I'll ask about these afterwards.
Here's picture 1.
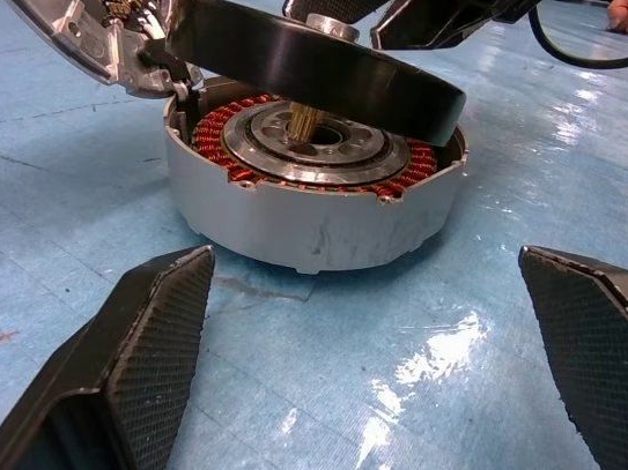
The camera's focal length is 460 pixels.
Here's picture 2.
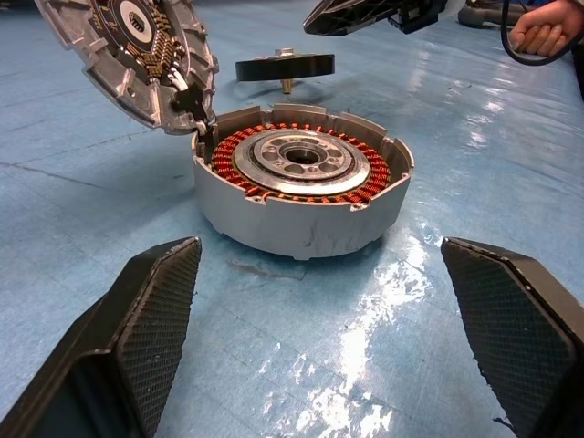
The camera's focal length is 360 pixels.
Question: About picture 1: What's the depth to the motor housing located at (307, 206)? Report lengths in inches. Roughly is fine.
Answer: 4 inches from the camera.

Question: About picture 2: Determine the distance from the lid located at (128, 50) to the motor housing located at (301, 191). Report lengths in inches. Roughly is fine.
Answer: That's roughly 3 inches.

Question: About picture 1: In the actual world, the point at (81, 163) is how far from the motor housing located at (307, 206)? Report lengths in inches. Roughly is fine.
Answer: Around 4 inches, point to point.

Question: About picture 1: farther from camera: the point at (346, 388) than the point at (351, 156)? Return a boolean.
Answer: false

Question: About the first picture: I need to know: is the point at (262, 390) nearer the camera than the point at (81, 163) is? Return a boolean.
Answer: true

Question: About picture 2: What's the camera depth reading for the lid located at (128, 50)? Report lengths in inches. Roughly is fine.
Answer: It's roughly 5 inches from the lens.

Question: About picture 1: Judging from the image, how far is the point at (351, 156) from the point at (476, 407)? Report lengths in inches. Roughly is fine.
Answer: roughly 3 inches

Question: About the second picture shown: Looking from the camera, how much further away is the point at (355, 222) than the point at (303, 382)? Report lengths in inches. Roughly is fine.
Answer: The point at (355, 222) is 1 inch farther back.

